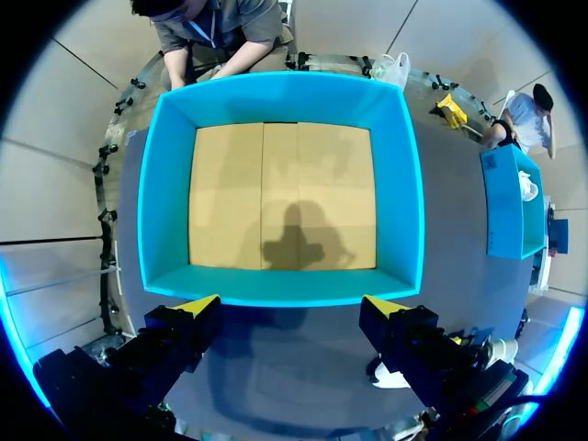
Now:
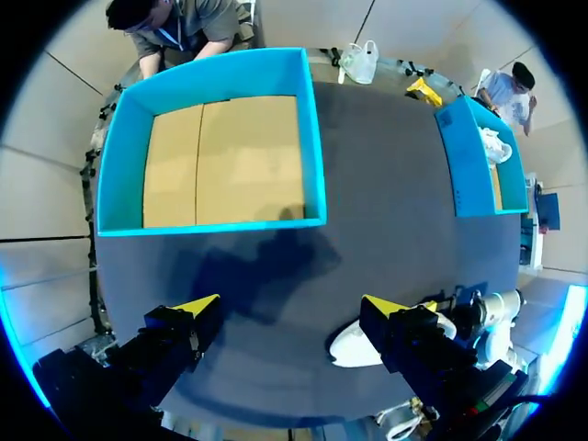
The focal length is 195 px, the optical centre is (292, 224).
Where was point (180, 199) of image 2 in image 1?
[238, 236]
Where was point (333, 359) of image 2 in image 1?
[376, 381]
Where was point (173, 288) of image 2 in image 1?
[225, 325]
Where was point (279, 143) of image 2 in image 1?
[353, 183]
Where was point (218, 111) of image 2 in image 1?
[282, 134]
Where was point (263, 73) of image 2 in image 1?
[345, 101]
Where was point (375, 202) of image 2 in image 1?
[429, 246]
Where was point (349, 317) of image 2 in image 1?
hidden
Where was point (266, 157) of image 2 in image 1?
[340, 198]
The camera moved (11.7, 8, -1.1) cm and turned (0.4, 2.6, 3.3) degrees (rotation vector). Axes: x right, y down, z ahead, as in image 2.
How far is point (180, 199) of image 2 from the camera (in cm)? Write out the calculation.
Match in image 1: (238, 236)
Lens distortion: too large to triangulate
Depth ≈ 34.7 cm
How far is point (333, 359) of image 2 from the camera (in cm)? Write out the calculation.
Match in image 1: (376, 381)
Lens distortion: too large to triangulate
Depth ≈ 36.3 cm
